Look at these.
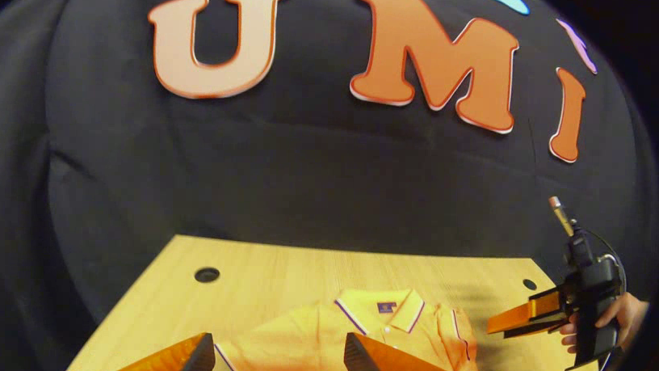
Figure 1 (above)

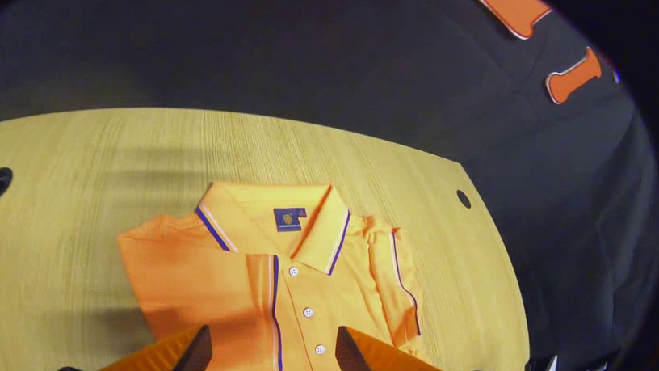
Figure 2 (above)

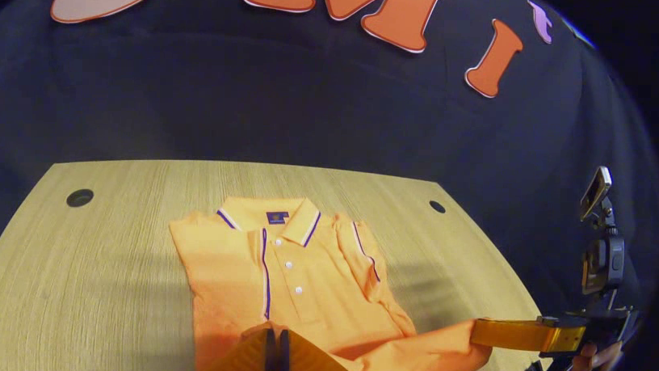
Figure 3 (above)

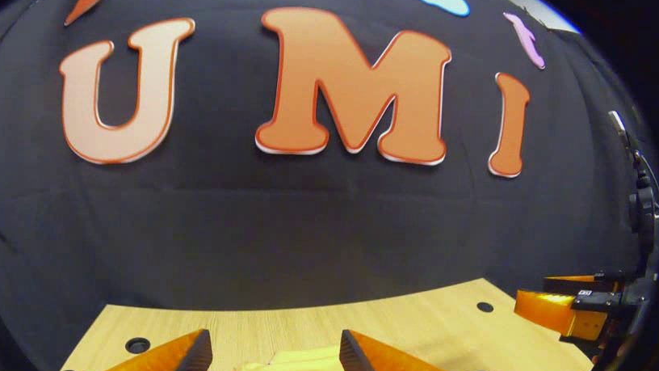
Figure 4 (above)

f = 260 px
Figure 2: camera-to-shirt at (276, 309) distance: 20 centimeters.
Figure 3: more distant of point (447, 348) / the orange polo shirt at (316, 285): The orange polo shirt at (316, 285).
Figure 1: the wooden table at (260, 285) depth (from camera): 47 centimeters.
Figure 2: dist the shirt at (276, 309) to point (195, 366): 12 centimeters.
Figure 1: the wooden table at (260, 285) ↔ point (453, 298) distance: 43 centimeters.
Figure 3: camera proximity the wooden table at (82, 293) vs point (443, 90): The wooden table at (82, 293).
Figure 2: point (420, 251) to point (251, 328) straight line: 27 centimeters.
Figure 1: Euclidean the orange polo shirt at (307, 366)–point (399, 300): 24 centimeters.
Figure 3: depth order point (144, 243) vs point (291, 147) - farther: Point (291, 147).
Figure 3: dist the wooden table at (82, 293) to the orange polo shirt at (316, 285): 33 centimeters.
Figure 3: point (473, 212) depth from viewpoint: 87 centimeters.
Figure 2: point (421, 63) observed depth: 33 centimeters.
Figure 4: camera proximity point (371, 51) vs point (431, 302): Point (371, 51).
